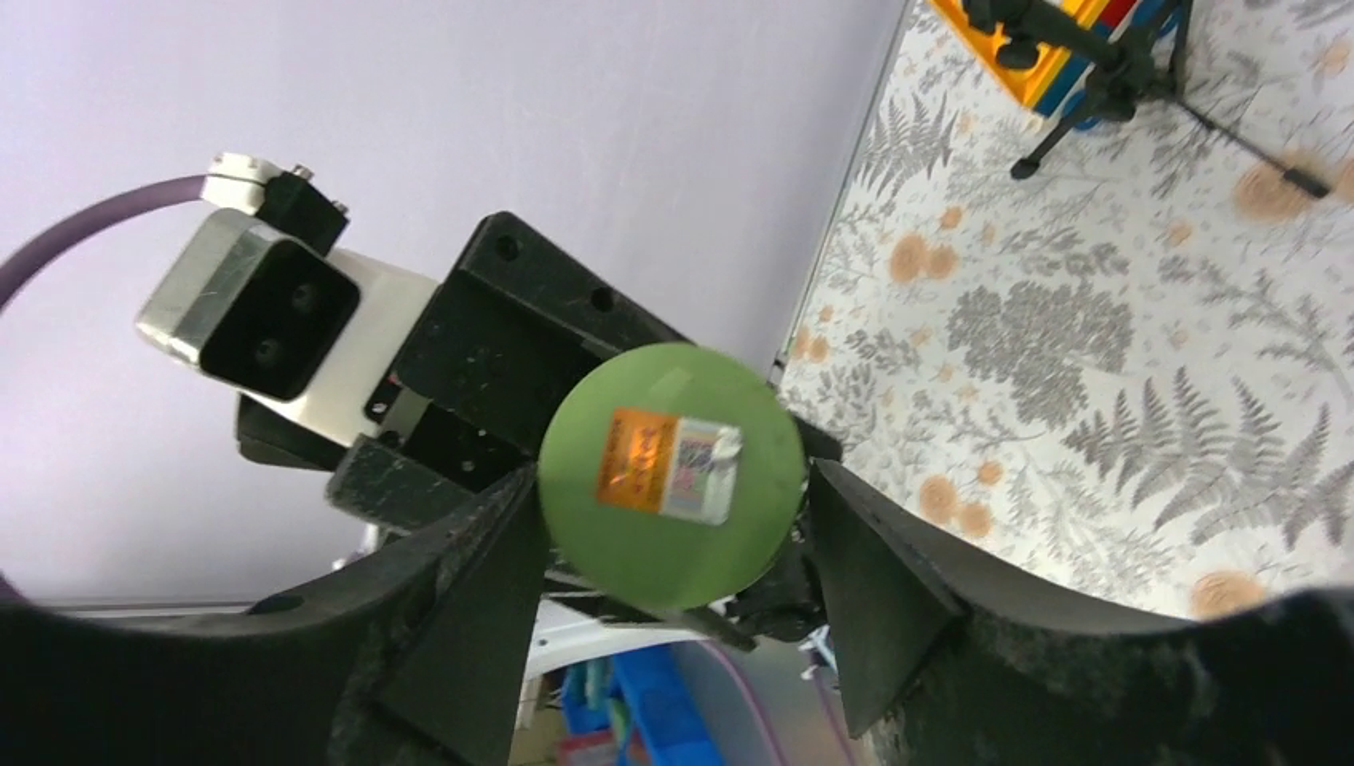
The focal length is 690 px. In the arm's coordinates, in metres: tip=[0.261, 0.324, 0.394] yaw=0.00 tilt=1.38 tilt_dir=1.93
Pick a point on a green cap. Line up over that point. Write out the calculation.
Green cap: at (671, 471)
Spot straight below the gripper: right of the picture
Error right in the picture ~ 0.019 m (measured parallel to the ground, though from here the point appears left of the landing spot)
Error up in the picture ~ -0.003 m
Picture right, in the arm's axes = (cos(yaw), sin(yaw)) = (cos(0.00), sin(0.00)) = (1.000, 0.000)
Picture up, in the arm's axes = (-sin(yaw), cos(yaw)) = (0.000, 1.000)
Move = error right * picture right + error up * picture up = 0.019 * (1.000, 0.000) + (-0.003) * (0.000, 1.000) = (0.019, -0.003) m
New position = tip + move = (0.261, 0.324) + (0.019, -0.003) = (0.280, 0.321) m
Distance to move = sqrt(0.019**2 + (-0.003)**2) = 0.019 m
Lined up to begin with (within 0.02 m)? 0.019 < 0.02, so yes
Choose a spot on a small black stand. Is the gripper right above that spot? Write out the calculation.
Small black stand: at (1118, 88)
Spot straight below the gripper: right of the picture
Error right in the picture ~ -0.050 m
Error up in the picture ~ 0.266 m
Picture right, in the arm's axes = (cos(yaw), sin(yaw)) = (cos(0.00), sin(0.00)) = (1.000, 0.000)
Picture up, in the arm's axes = (-sin(yaw), cos(yaw)) = (0.000, 1.000)
Move = error right * picture right + error up * picture up = -0.050 * (1.000, 0.000) + 0.266 * (0.000, 1.000) = (-0.050, 0.266) m
New position = tip + move = (0.261, 0.324) + (-0.050, 0.266) = (0.211, 0.590) m
Distance to move = sqrt((-0.050)**2 + 0.266**2) = 0.271 m
Lined up (within 0.02 m)? 0.271 >= 0.02, so no
